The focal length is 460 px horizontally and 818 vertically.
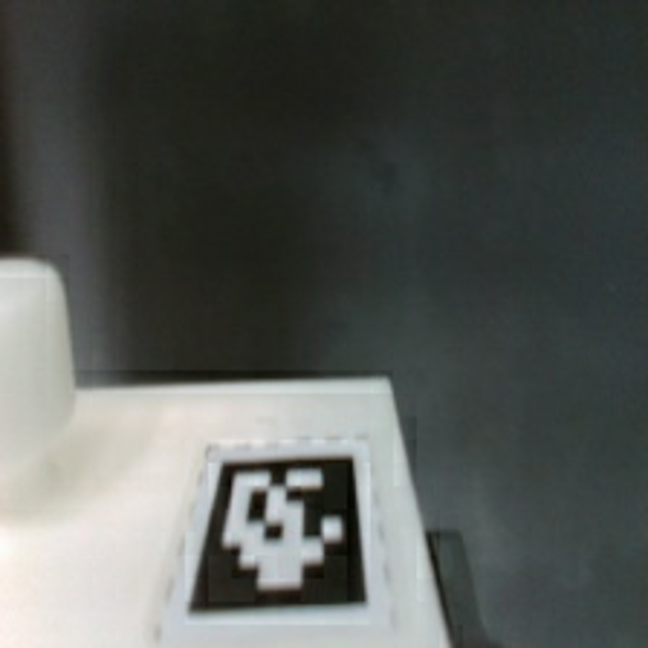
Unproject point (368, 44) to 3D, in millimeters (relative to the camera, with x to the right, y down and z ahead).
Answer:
(12, -45, 132)

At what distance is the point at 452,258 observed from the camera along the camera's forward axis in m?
0.144

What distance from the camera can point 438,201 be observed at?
14.1 cm

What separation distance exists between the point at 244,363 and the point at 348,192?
0.147 feet

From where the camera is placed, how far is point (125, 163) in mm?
134

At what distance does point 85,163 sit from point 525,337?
139 millimetres

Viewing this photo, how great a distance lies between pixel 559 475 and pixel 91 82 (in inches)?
6.48

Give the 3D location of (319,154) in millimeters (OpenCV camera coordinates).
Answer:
(-3, -28, 137)

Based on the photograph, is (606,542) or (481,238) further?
(606,542)

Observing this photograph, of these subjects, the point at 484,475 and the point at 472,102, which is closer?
the point at 472,102

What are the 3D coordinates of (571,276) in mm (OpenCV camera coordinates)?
(78, -8, 147)

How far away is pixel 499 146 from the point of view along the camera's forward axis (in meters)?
0.139

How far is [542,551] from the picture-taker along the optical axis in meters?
0.163

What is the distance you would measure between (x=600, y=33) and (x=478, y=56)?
0.120ft

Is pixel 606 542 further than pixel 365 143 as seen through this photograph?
Yes

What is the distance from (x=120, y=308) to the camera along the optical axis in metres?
0.141

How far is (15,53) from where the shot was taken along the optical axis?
0.419 ft

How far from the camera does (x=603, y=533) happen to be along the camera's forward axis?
163mm

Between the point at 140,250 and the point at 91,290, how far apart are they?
17mm

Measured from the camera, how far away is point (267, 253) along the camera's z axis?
0.141 meters
